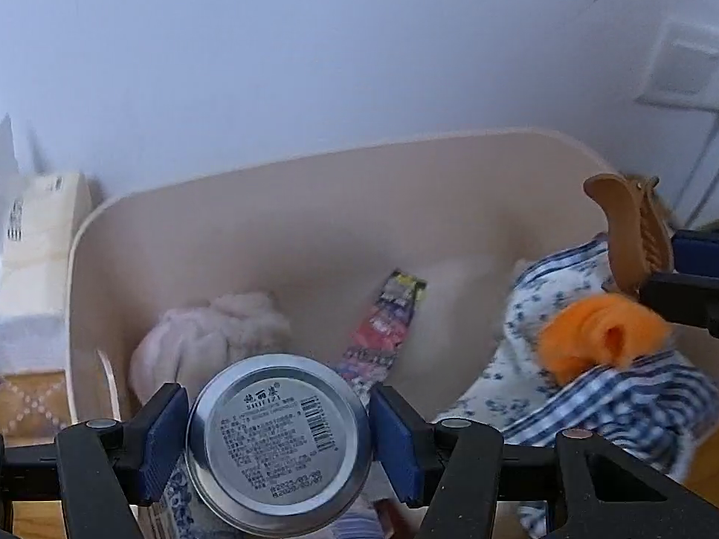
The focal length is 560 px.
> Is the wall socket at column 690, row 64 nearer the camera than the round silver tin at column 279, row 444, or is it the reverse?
The round silver tin.
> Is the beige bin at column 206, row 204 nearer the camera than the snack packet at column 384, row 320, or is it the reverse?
The beige bin.
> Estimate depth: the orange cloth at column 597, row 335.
Approx. 16.9 centimeters.
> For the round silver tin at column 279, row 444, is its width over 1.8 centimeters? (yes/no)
Yes.
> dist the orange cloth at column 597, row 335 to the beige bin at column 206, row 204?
Approx. 19.2 centimeters.
